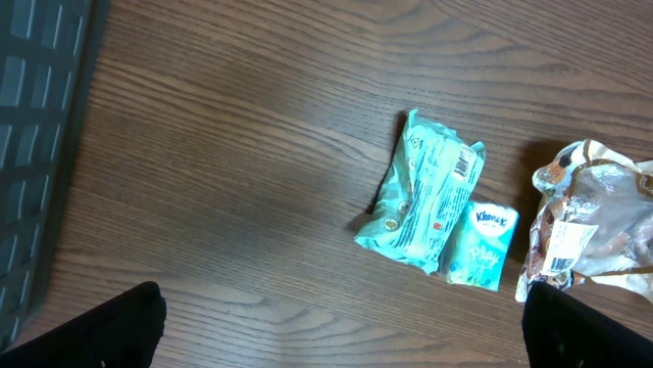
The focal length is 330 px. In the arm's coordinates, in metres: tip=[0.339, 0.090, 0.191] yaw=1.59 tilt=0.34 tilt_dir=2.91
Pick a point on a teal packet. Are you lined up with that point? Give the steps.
Teal packet: pixel (436, 167)
Spot straight below the gripper: (307, 195)
Gap right in the picture ≈ 0.106 m
Gap up in the picture ≈ 0.027 m
Picture right, in the arm's axes = (cos(yaw), sin(yaw)) = (cos(1.59), sin(1.59)) = (-0.019, 1.000)
Picture up, in the arm's axes = (-sin(yaw), cos(yaw)) = (-1.000, -0.019)
Move = gap right × picture right + gap up × picture up = 0.106 × (-0.019, 1.000) + 0.027 × (-1.000, -0.019) = (-0.029, 0.105) m
Goal = tip + move = (0.339, 0.090) + (-0.029, 0.105) = (0.310, 0.195) m
Distance to move = √((-0.029)² + 0.105²) = 0.109 m
Lined up (within 0.02 m)? 0.109 ≥ 0.02, so no
